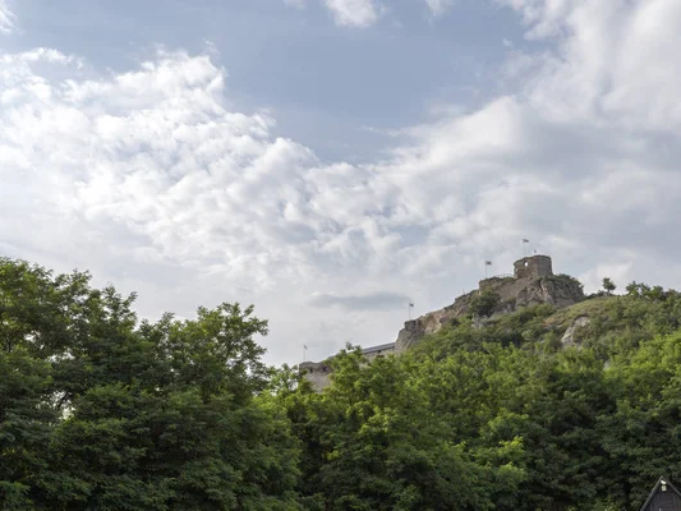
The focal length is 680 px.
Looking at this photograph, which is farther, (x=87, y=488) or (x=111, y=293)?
(x=111, y=293)

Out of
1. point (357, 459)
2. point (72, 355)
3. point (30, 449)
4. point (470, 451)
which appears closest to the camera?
point (30, 449)

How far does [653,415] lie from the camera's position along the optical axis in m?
38.8

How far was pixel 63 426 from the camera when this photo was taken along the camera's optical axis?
21518 mm

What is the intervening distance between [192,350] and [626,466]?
86.4 feet

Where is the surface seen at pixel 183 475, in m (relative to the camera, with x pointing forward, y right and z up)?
(23.09, -5.28, -7.41)

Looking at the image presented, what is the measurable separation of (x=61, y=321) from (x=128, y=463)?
5721 mm

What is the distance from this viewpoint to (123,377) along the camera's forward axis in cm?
2500

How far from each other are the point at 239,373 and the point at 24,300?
8.53 meters

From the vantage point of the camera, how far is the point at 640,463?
38422 mm

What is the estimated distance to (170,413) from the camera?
22.9 m

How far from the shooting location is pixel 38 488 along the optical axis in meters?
20.7

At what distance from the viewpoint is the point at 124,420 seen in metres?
21.9

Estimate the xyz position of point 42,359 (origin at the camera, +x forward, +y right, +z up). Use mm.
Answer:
(22523, -9717, -3401)

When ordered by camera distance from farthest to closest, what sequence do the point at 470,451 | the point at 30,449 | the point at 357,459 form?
the point at 470,451 > the point at 357,459 > the point at 30,449

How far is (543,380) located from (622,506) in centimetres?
848

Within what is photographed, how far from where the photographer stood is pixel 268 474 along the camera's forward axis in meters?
27.6

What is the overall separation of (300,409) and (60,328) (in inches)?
520

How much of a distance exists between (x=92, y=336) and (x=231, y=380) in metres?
5.61

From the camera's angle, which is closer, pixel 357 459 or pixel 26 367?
pixel 26 367

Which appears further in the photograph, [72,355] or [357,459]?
[357,459]

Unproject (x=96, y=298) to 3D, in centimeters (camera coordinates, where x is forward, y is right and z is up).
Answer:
(2675, -948, -166)

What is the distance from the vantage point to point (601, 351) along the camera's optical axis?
70419 millimetres
